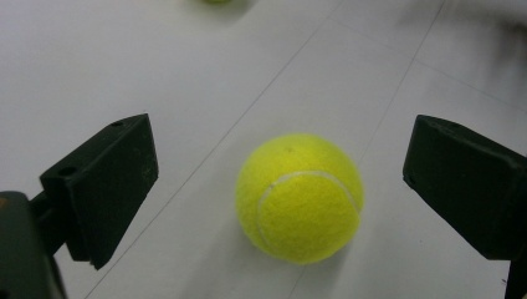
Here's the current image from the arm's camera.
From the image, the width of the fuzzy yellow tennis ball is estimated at 6.2 cm.
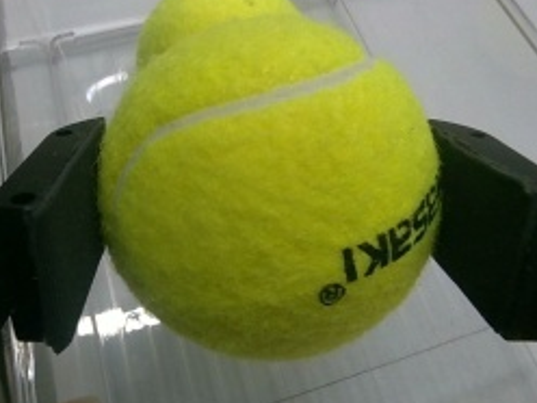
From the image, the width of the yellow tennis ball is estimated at 6.7 cm.
